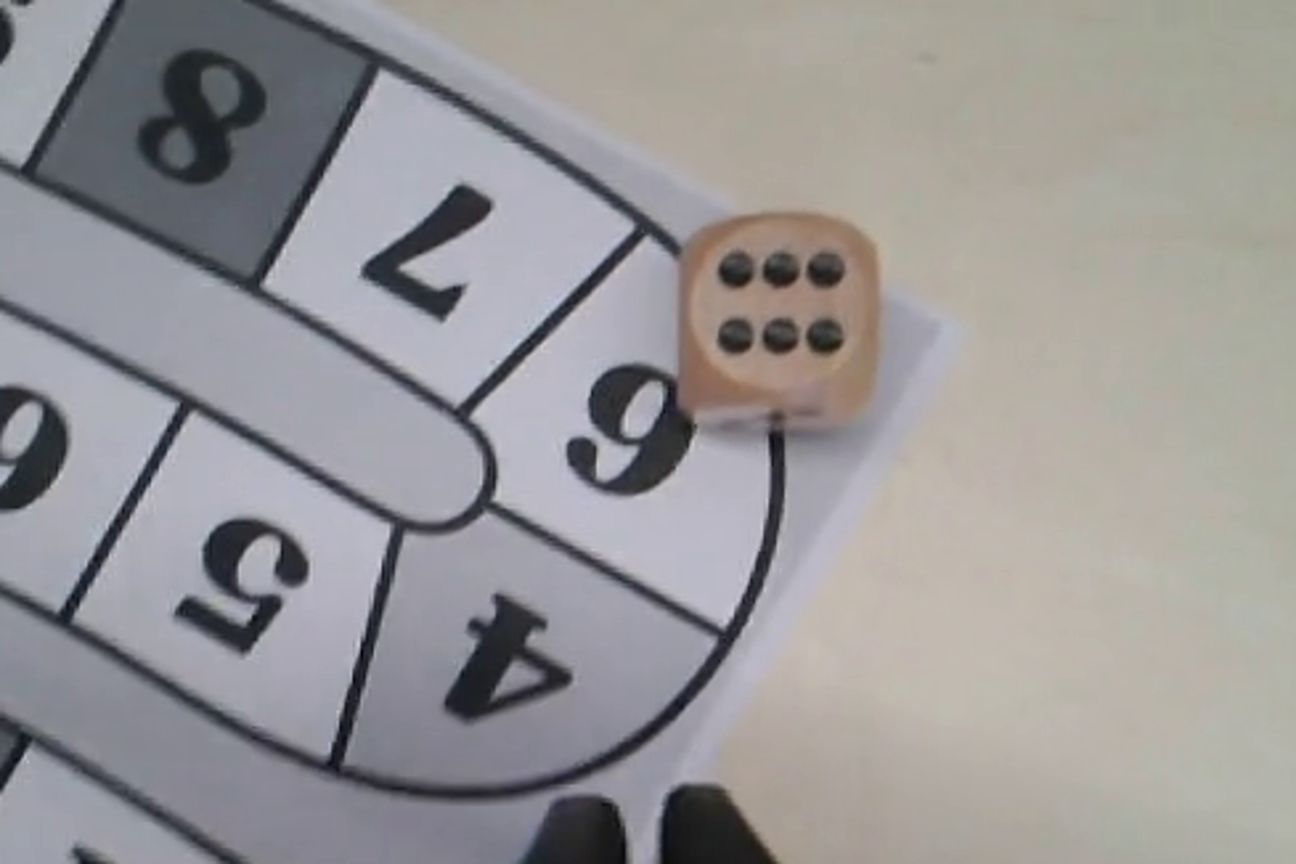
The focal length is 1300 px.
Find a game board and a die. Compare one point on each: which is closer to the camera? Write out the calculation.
Game board: pixel (239, 518), depth ≈ 22.8 cm
Die: pixel (777, 284), depth ≈ 19.0 cm
Comparison: 19.0 < 22.8
Closer to the camera: die
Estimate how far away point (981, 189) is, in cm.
21.8
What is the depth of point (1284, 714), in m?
0.212
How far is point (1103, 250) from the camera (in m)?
0.216
